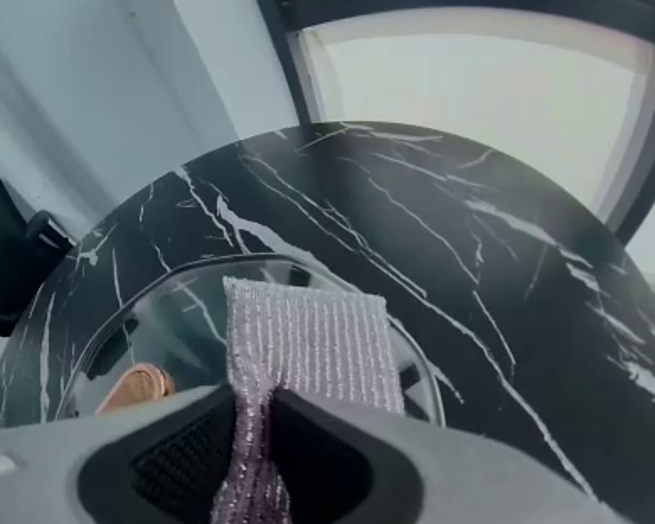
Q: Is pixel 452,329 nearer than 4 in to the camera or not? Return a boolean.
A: False
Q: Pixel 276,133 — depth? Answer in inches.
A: 15.5
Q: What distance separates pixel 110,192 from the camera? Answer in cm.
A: 72.1
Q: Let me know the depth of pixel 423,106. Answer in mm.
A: 613
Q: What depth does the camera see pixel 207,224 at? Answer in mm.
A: 276
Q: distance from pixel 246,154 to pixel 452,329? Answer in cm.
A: 36.0
